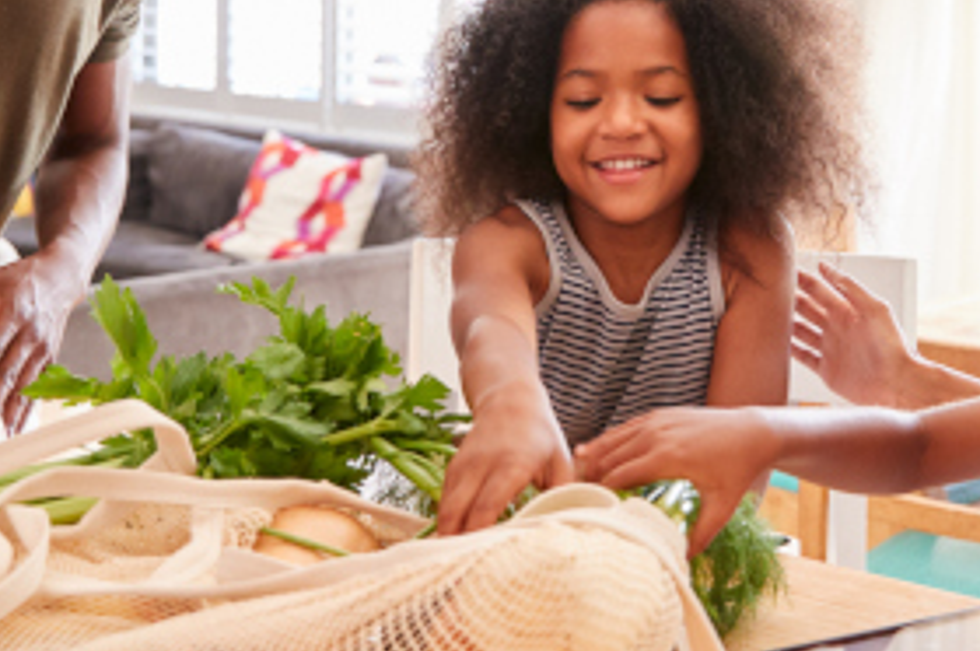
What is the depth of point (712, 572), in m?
1.086
